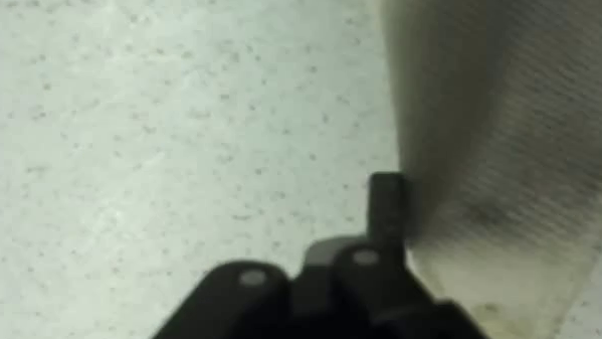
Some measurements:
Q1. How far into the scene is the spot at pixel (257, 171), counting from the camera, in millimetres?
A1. 202 millimetres

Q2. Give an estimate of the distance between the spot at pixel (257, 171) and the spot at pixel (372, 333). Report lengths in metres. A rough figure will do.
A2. 0.10 metres

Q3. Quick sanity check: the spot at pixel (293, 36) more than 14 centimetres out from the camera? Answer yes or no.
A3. yes

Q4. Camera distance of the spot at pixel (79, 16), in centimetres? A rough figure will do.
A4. 19 centimetres

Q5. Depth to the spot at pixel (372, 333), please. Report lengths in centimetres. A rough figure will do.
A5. 11 centimetres

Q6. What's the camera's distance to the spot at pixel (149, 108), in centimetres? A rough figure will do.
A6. 20 centimetres

